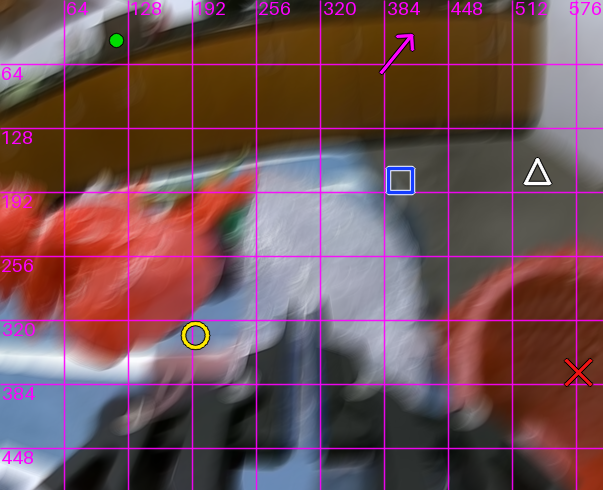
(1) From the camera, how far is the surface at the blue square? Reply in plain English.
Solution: By my estimate, the surface at the blue square is 1.47 m from the camera.
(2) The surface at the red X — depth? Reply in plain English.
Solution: In camera coordinates, the surface at the red X has a depth of 0.30 m.
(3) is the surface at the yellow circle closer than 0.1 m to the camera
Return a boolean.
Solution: False
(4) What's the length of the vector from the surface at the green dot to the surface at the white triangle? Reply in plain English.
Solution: The Euclidean distance from the surface at the green dot to the surface at the white triangle measures 2.62 m.
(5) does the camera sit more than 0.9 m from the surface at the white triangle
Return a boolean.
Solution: True
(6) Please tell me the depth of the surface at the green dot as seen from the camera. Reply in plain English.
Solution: In this image, the depth of the surface at the green dot is roughly 1.75 m.
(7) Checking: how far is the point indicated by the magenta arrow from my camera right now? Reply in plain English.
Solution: The estimated depth of the point indicated by the magenta arrow from the camera is 1.42 m.
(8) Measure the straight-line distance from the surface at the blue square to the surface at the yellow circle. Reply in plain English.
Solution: The distance of the surface at the blue square from the surface at the yellow circle is about 1.34 m.
